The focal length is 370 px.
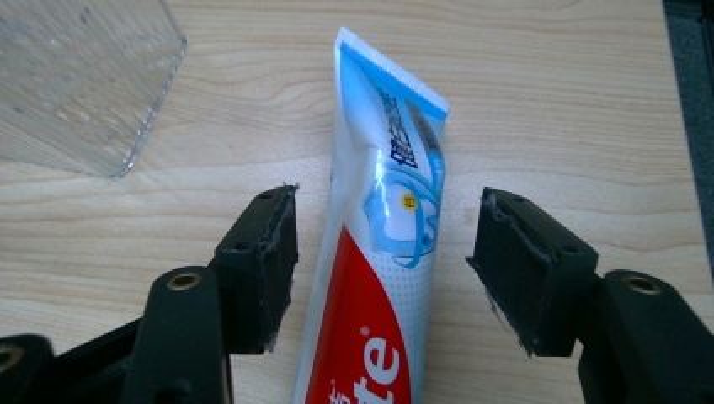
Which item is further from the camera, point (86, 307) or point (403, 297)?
point (86, 307)

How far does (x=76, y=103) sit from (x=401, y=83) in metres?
0.115

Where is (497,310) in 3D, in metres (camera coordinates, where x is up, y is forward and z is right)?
(-0.040, 0.132, 0.051)

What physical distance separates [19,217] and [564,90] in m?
0.241

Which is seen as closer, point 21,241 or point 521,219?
point 521,219

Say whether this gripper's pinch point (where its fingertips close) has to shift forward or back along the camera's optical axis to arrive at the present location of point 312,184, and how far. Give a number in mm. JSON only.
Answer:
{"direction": "forward", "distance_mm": 39}

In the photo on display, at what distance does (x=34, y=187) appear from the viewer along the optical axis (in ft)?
0.509

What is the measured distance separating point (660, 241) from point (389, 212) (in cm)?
11.4

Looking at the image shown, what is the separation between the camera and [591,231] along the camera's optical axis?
0.464ft

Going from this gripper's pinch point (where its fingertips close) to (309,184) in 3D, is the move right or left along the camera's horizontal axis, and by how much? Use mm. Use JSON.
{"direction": "left", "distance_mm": 28}

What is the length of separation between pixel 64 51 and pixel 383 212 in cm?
11.3

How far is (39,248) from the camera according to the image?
0.146m

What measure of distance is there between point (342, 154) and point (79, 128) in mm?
94

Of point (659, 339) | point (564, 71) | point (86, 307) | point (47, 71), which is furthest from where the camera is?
point (564, 71)

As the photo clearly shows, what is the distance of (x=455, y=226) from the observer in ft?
0.472

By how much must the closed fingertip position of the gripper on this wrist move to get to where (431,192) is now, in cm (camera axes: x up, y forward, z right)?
(0.9, 0.1, 1.4)

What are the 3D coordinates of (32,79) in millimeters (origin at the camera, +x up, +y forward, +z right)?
(36, 108, -96)

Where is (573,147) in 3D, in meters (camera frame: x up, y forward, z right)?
(0.023, 0.154, 0.092)

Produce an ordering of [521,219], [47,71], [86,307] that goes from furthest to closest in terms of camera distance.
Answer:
[86,307] → [47,71] → [521,219]

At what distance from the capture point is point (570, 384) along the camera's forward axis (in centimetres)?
12.5

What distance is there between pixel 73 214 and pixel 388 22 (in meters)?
0.165

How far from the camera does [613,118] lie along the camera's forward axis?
0.158m

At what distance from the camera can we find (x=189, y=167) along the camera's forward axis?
0.156 m

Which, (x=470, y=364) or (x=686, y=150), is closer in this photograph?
(x=470, y=364)

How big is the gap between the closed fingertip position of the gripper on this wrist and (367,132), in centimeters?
2.9

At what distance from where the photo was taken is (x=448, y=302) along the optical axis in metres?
0.134

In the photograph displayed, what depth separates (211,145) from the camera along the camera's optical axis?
0.159 m
